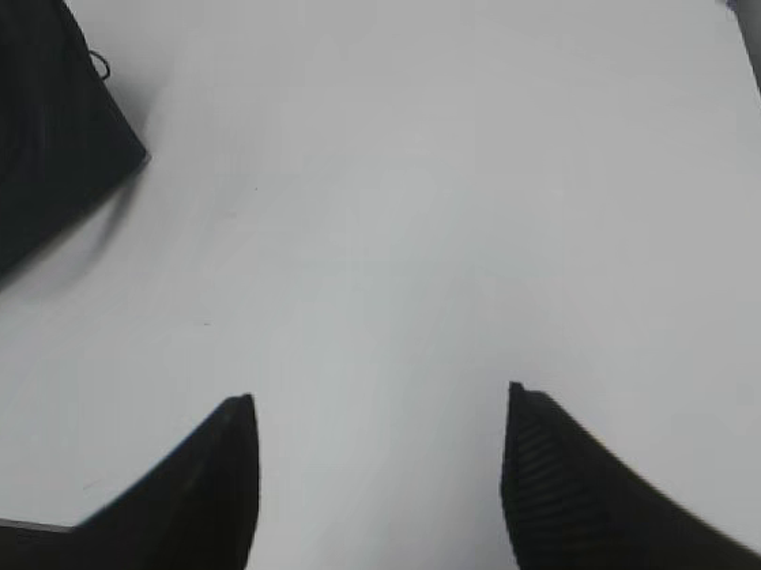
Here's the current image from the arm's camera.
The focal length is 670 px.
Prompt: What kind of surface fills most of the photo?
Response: A plain, pale flat surface

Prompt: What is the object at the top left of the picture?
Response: It is a dark, fabric-like item with a small loop on its edge, only partly in view.

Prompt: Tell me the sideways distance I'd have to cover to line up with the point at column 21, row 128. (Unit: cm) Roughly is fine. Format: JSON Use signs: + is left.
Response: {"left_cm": 21}

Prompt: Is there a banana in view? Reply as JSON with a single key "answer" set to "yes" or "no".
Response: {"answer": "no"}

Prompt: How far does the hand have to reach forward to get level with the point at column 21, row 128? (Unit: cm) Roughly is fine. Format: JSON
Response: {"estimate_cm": 32}

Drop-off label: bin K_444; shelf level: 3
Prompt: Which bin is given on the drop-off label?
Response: The drop-off label gives bin K_444.

